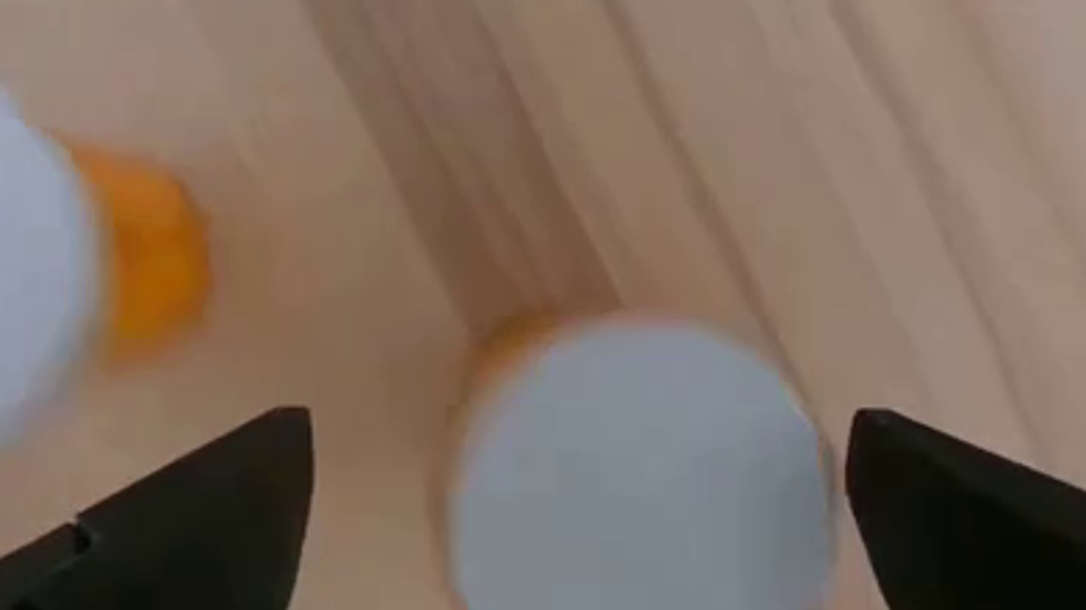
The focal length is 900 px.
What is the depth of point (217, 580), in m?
0.079
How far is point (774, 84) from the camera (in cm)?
17.4
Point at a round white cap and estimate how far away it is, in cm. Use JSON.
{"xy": [638, 492], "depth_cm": 10.6}
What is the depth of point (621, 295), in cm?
17.3
